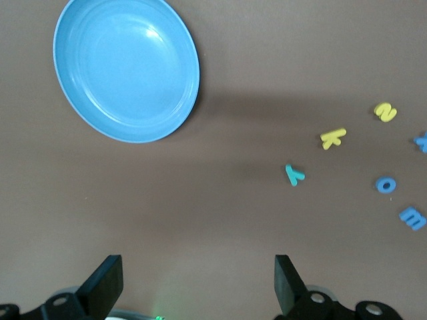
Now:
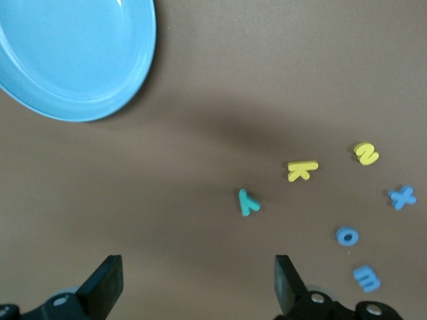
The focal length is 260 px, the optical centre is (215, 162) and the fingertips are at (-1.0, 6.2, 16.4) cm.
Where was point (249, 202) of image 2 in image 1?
[295, 173]
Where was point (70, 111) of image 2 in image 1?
[145, 134]
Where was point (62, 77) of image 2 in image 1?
[134, 110]
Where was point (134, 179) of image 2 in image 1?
[200, 176]
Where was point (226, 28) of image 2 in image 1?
[248, 43]
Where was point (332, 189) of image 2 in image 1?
[363, 147]
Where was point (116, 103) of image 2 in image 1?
[178, 120]
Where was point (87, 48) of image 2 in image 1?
[148, 85]
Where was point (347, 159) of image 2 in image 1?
[370, 120]
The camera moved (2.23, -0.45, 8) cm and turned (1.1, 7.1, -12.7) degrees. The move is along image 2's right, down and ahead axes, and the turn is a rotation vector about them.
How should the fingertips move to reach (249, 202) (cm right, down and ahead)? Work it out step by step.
In image 1: (295, 173)
Lens distortion: small
With the camera's turn undone = (295, 173) rotated by (-1.1, -7.1, 12.7) degrees = (256, 191)
Disparity in y = 191 − 202 = -11 px
Pixels from centre = 191 − 162 = 29 px
Depth = (focal length × move down − pixels from centre × move ahead) ÷ disparity = (260 × (-0.45) − 29 × 8) ÷ (-11) = (-117 − 232) ÷ (-11) = -349 ÷ (-11) = 31.7 cm
Right of the camera = (x − centre x) × depth ÷ focal length = (249 − 215) × 31.7 ÷ 260 = 4.1 cm
Down from the camera = (y − centre y) × depth ÷ focal length = (202 − 162) × 31.7 ÷ 260 = 4.9 cm
From the fingertips = (right, down, depth) − fingertips = (4.1, 4.9, 31.7) − (-1.0, 6.2, 16.4) = (5.1, -1.3, 15.3) cm
Would closing now pinch that exact spot? no
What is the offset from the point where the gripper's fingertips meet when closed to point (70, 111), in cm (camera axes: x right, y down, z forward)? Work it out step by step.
In image 1: (145, 134)
Lens distortion: small
With the camera's turn undone = (145, 134) rotated by (-1.1, -7.1, 12.7) degrees = (117, 119)
Disparity in x = 117 − 70 = 47 px
Pixels from centre = 117 − 215 = -98 px
Depth = (focal length × move right − pixels from centre × move ahead) ÷ disparity = (260 × 2.23 − (-98) × 8) ÷ 47 = (579.8 − (-784)) ÷ 47 = 1363.8 ÷ 47 = 29.0 cm
Right of the camera ≈ -16.4 cm
Down from the camera ≈ -5.9 cm
From the fingertips = (right, down, depth) − fingertips = (-16.4, -5.9, 29.0) − (-1.0, 6.2, 16.4) = (-15.4, -12.1, 12.6) cm
Would closing now pinch that exact spot? no
